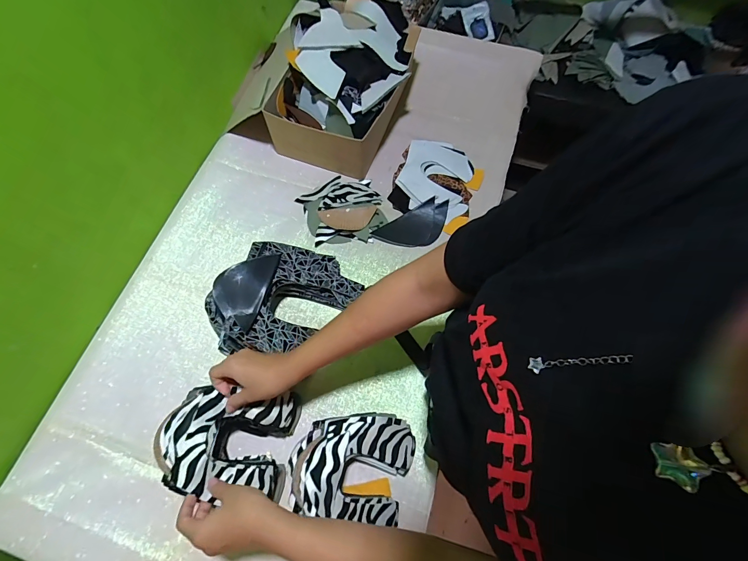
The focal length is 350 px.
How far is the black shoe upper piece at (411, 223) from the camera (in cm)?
65.4
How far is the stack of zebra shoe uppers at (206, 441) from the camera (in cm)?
49.0
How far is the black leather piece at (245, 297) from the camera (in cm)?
53.1
